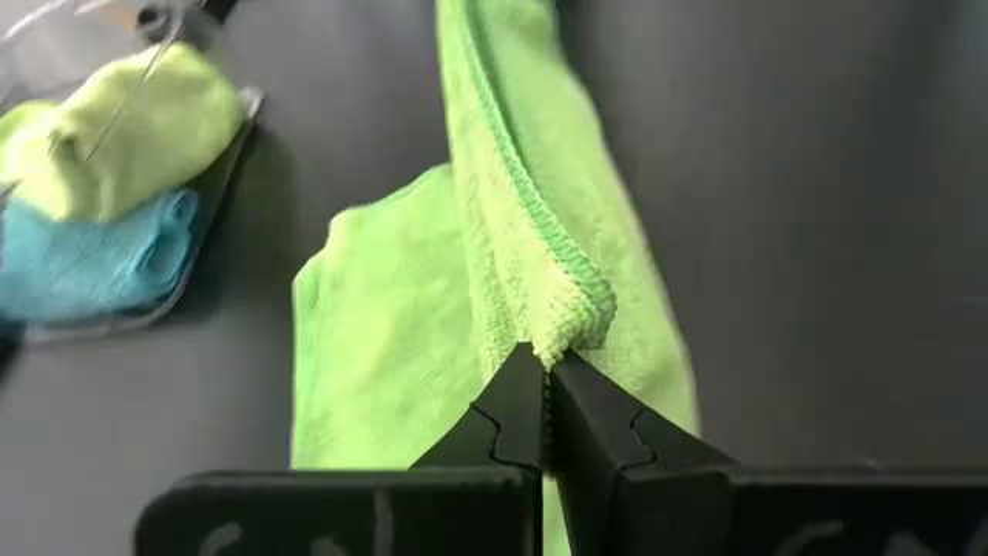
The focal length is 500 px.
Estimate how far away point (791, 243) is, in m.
0.221
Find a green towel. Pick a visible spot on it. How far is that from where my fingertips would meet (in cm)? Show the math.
Where the fingertips would meet: at (544, 370), depth ≈ 11.0 cm
Green towel: at (87, 170), depth ≈ 28.8 cm
Ahead = object depth - fingertip depth = 28.8 - 11.0 = 17.8 cm
Right of the fingertips ≈ -25.0 cm
Down from the fingertips ≈ -8.4 cm
Distance = √(ahead² + right² + down²) = √(17.8² + (-25.0)² + (-8.4)²) = 31.8 cm
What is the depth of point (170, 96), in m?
0.346
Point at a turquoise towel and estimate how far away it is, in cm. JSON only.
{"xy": [84, 269], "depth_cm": 31.7}
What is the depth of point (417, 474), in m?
0.035
